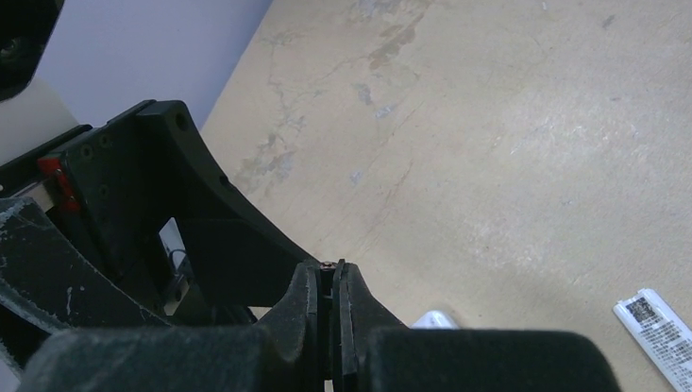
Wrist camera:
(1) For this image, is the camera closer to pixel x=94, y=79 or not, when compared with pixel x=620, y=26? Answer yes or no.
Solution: No.
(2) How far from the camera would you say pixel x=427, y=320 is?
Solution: 0.293 metres.
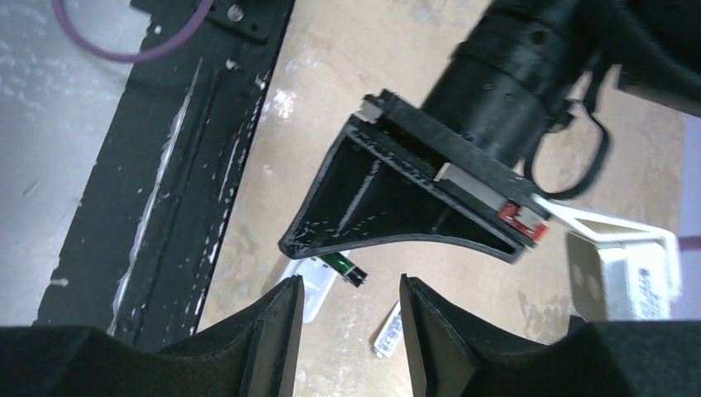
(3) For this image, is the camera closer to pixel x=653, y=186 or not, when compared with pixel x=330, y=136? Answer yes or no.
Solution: No.
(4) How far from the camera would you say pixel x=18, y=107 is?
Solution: 0.273 metres.
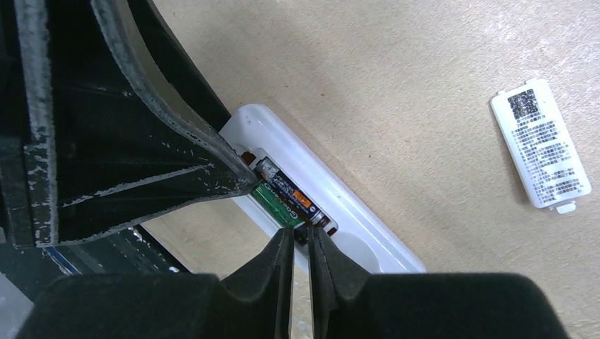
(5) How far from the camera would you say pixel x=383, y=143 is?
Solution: 0.158 metres.
